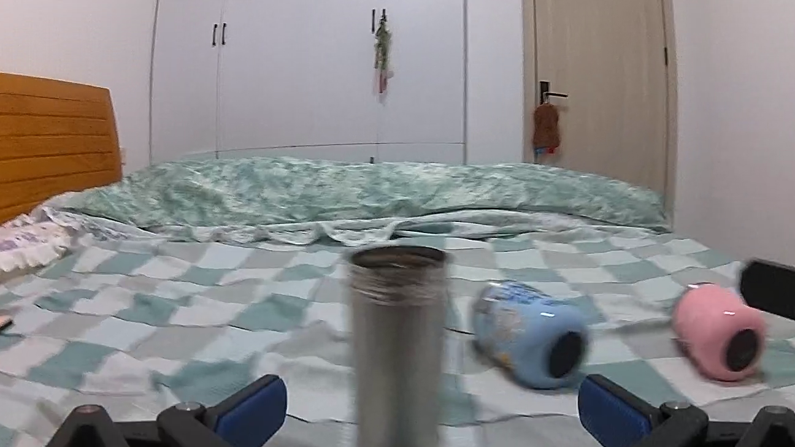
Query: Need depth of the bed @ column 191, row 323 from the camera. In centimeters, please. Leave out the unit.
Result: 53.7
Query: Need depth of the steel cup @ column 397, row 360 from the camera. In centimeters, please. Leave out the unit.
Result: 25.7
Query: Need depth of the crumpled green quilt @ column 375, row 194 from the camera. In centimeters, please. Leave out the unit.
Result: 113.8
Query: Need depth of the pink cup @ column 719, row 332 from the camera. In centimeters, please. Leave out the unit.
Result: 37.3
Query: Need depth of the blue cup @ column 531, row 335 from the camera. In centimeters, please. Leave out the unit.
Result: 38.3
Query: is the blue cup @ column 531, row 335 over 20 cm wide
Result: no
